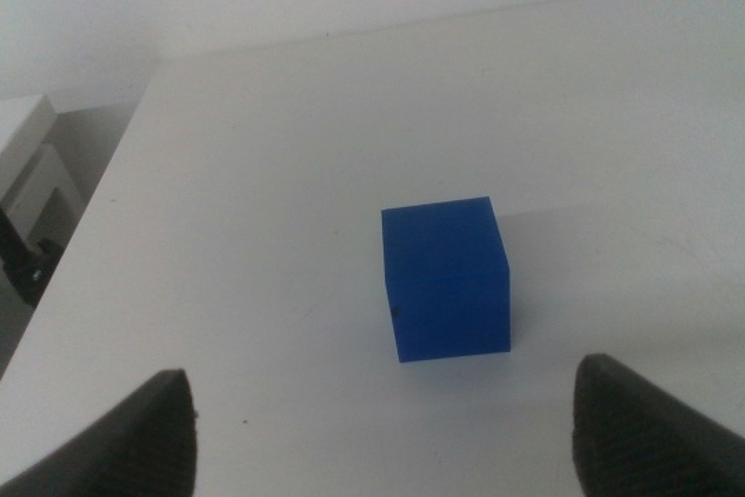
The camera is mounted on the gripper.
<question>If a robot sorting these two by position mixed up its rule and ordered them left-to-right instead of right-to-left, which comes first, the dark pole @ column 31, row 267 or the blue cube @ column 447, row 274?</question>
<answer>the dark pole</answer>
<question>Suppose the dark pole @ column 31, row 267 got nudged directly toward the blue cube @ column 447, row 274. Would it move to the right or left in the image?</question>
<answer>right</answer>
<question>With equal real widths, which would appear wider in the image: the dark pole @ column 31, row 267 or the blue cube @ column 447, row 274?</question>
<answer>the blue cube</answer>
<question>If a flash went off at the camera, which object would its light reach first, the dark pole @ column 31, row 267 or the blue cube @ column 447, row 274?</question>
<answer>the blue cube</answer>
